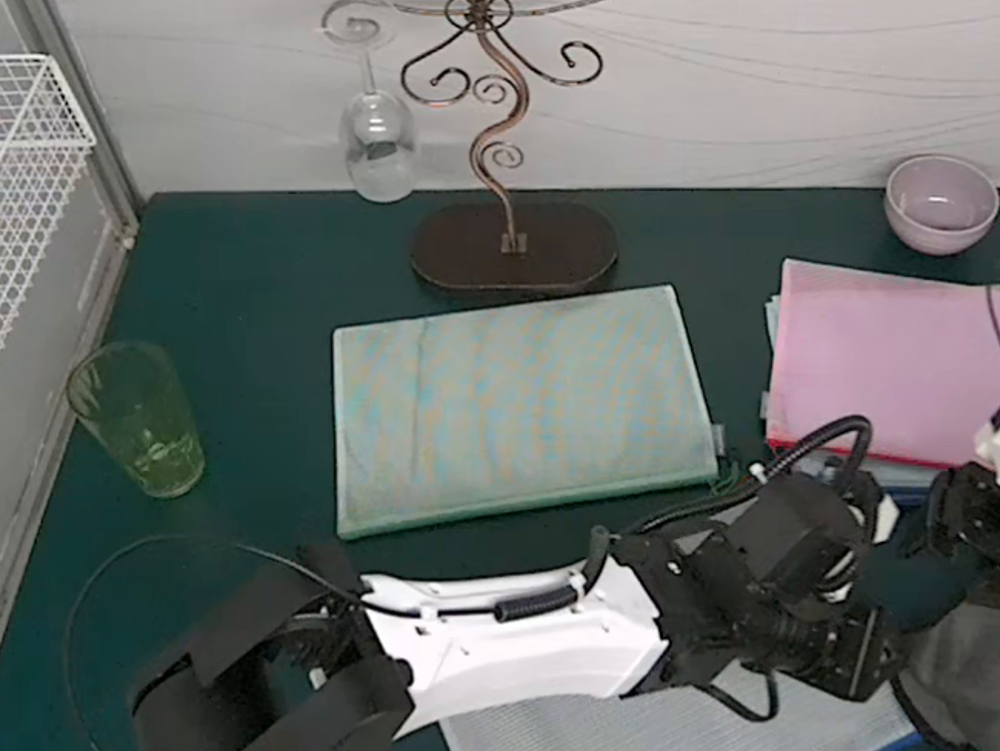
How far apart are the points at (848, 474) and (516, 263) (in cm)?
52.3
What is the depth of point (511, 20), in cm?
94.2
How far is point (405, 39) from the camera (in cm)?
89.9
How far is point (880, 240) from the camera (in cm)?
120.5
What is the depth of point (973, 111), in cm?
119.9
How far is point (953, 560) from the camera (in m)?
0.773
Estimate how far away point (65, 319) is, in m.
1.184
